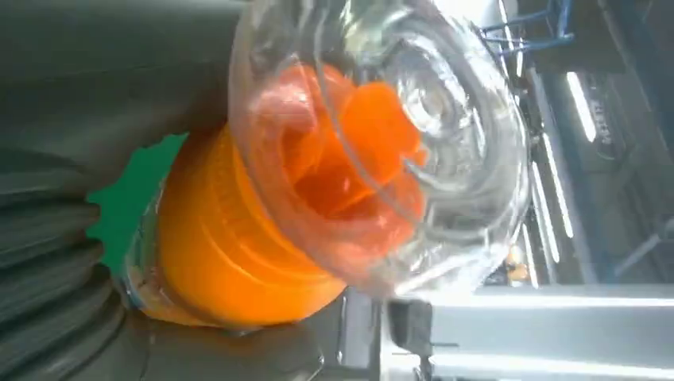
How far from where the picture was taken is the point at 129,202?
1.362 feet

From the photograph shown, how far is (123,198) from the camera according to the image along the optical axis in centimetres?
40.8
